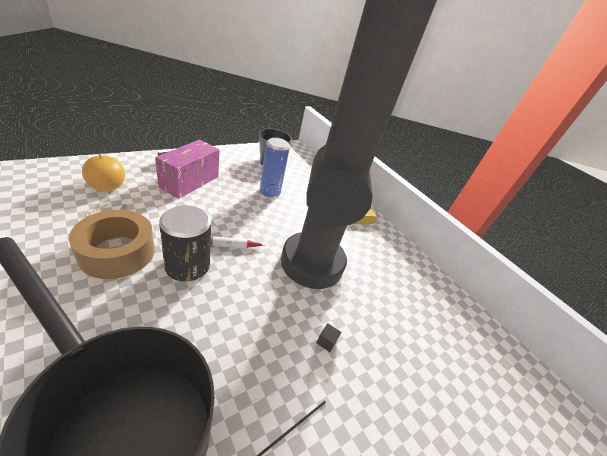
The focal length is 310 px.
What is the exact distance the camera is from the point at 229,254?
22.74 inches

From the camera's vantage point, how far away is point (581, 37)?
3.030ft

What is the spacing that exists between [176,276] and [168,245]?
0.221 ft

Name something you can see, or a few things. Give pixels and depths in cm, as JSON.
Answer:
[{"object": "block", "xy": [328, 337], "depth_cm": 46.2}, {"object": "box", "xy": [187, 168], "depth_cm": 64.6}, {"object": "can", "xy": [274, 167], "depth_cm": 68.3}]

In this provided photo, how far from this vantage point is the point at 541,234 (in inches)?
85.68

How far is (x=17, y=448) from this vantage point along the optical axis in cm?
26.9

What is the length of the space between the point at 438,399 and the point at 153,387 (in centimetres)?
39.7

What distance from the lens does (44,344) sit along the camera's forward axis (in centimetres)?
39.6

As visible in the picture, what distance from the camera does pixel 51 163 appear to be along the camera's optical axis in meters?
0.668

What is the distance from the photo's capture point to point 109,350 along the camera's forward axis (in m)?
0.347

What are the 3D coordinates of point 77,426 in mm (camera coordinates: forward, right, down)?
(338, -249, 219)

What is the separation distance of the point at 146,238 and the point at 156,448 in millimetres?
295

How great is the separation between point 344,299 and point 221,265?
0.758 feet

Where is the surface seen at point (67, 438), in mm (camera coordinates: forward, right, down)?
(329, -253, 226)

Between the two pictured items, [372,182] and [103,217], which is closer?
[103,217]

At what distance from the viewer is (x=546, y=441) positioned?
439mm

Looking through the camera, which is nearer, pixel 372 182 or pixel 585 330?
pixel 585 330

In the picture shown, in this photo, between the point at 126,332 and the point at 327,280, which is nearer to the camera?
the point at 126,332
